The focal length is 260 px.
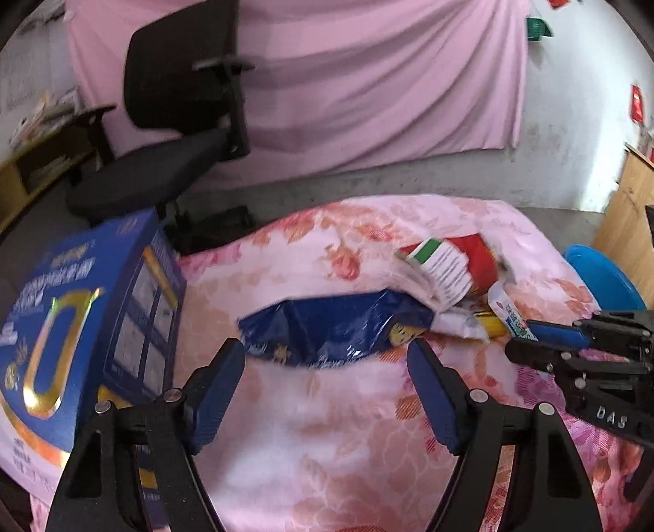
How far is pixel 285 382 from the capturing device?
132mm

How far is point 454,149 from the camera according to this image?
37.86 inches

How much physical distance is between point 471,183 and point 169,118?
135.7 centimetres

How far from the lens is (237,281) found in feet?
0.639

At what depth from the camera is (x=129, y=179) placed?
407 mm

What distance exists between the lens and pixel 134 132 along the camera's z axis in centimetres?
65.3

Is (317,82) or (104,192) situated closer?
(104,192)

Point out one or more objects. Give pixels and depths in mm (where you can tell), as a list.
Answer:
- crumpled blue foil wrapper (335, 327): 138 mm
- blue carton (65, 319)
- pink floral cloth (322, 434): 109 mm
- pink curtain (343, 70): 723 mm
- black office chair (172, 126): 692 mm

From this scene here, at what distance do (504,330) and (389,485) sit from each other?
12.7 centimetres

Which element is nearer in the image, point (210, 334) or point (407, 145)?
point (210, 334)

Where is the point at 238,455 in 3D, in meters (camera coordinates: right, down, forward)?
(-0.044, 0.094, 0.100)

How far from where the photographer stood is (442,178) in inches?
44.36

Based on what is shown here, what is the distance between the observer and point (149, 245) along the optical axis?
0.448 ft

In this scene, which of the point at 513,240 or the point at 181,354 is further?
the point at 513,240

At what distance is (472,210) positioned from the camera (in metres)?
0.292

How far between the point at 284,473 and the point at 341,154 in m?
0.985

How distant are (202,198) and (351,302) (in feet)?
3.522

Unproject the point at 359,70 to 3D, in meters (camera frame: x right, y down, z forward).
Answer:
(0.118, -0.684, 0.730)
